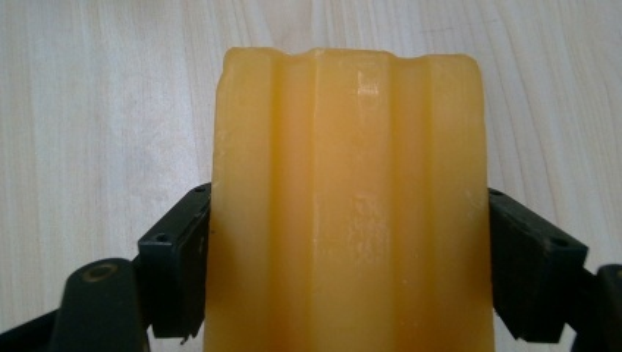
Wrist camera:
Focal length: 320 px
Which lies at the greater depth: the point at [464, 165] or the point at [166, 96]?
the point at [166, 96]
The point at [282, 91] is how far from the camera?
7.8 cm
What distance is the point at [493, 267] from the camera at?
7.7 cm
